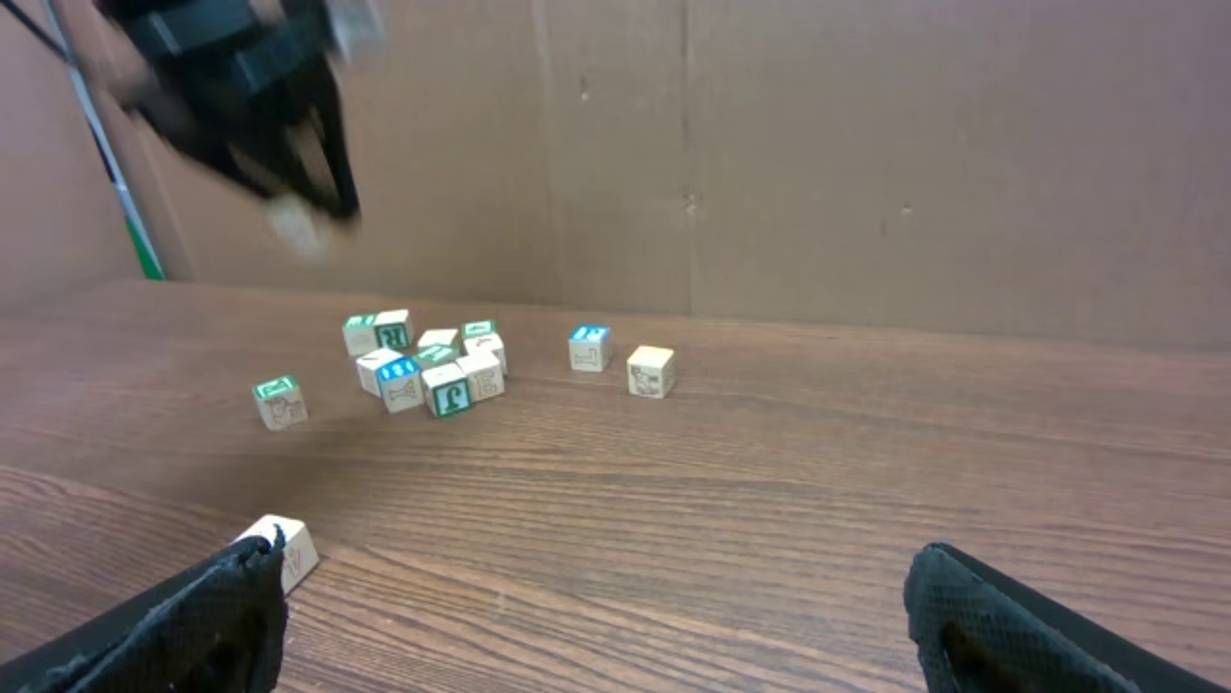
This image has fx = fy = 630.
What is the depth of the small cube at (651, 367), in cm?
50.4
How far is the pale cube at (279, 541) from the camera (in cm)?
35.5
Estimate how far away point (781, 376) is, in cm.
51.9
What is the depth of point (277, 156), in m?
0.32
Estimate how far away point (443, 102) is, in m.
0.65
